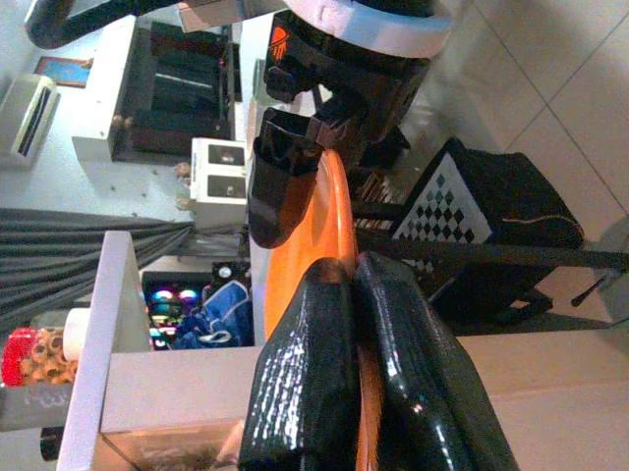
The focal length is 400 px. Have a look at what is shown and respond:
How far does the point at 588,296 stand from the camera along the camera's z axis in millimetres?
940

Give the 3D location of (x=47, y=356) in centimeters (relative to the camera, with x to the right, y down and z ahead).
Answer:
(-45.6, 20.9, 67.4)

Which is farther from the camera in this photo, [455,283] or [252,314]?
[252,314]

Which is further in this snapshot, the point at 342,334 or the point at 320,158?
the point at 320,158

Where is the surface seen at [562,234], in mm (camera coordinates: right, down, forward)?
(586, 1, 947)

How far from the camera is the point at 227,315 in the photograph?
1.242m

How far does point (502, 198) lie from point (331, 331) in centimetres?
101.6

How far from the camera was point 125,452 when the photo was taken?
615mm

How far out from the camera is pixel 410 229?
4.056 feet

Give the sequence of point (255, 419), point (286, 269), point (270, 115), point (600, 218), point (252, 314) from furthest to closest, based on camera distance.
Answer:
point (252, 314), point (600, 218), point (286, 269), point (270, 115), point (255, 419)

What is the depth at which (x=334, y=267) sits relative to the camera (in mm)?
82

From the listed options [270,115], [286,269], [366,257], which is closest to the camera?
[366,257]

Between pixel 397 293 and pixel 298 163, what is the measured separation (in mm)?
90

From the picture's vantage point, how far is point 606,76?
35.76 inches

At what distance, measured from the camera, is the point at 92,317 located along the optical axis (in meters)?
0.562

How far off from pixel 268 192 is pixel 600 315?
3.352ft

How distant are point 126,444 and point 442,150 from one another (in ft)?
3.194

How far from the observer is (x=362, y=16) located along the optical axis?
116mm

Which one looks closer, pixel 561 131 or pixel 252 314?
pixel 561 131

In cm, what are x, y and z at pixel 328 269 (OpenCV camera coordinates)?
(0.2, 0.7, 8.0)

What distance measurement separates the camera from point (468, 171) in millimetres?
1011

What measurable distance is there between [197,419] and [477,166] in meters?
0.867

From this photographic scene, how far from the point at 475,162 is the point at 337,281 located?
3.482ft
